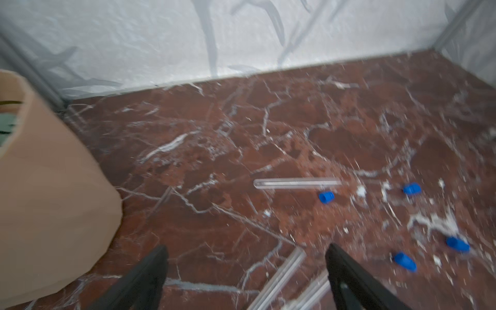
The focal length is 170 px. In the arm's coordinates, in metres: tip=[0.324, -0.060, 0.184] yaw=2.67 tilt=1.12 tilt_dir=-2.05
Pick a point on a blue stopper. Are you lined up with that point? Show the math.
Blue stopper: pixel (403, 261)
Spot straight below the gripper: (245, 277)
Offset right in the image ≈ 0.220 m
Offset up in the image ≈ 0.017 m
Image right, in the arm's axes = (cos(yaw), sin(yaw)) = (cos(2.67), sin(2.67)) = (-0.891, 0.454)
Image up, in the arm's axes = (-sin(yaw), cos(yaw)) = (-0.454, -0.891)
Move = offset right × image right + offset up × image up = 0.220 × (-0.891, 0.454) + 0.017 × (-0.454, -0.891) = (-0.204, 0.085) m
New position = tip + move = (0.324, -0.060) + (-0.204, 0.085) = (0.120, 0.025) m
Length of the move = √((-0.204)² + 0.085²) = 0.221 m
Lined up (within 0.02 m)? 0.221 ≥ 0.02, so no
